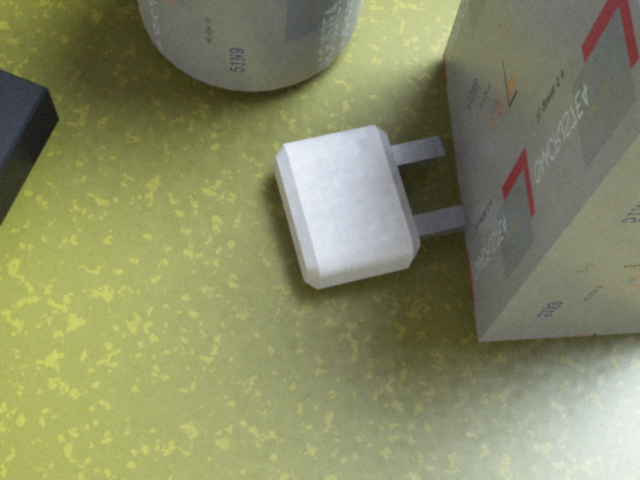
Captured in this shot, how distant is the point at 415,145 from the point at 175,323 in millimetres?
85

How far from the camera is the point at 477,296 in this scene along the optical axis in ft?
1.00

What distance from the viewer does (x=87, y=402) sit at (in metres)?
0.29

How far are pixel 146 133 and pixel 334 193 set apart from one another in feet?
0.20

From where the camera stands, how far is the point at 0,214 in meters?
0.31

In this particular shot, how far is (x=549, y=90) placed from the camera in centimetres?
22.8

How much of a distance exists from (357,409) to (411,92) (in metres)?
0.10

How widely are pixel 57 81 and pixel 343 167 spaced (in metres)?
0.09

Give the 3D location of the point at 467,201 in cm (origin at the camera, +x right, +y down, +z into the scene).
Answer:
(4.2, -1.1, 31.2)

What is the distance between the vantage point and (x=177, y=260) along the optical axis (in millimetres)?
310

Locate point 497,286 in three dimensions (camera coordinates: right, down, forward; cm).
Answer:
(4.5, 1.2, 28.1)

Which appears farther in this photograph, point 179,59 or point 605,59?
point 179,59

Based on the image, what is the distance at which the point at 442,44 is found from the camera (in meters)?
0.34

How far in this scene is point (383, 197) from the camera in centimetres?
30.0

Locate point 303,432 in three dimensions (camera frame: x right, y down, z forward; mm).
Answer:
(-4, 52, 296)

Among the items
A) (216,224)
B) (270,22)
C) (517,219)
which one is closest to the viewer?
(517,219)

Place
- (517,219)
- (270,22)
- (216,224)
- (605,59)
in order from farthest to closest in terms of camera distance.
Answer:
(216,224) → (270,22) → (517,219) → (605,59)

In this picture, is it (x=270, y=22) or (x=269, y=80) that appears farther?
(x=269, y=80)

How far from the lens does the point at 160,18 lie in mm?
304

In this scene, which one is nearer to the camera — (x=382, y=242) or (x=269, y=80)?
(x=382, y=242)

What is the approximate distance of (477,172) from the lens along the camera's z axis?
0.976ft

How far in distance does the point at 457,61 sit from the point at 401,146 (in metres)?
0.03
